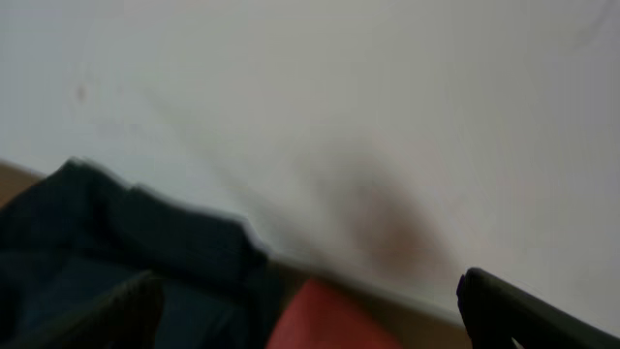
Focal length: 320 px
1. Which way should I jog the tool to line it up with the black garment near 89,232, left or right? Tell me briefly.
Left, that's it.
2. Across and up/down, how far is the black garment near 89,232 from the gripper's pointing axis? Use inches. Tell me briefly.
Shift 8 inches to the left and 4 inches down.
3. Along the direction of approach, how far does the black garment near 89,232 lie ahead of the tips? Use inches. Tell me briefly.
Something like 7 inches.
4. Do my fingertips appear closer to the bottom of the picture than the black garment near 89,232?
Yes.
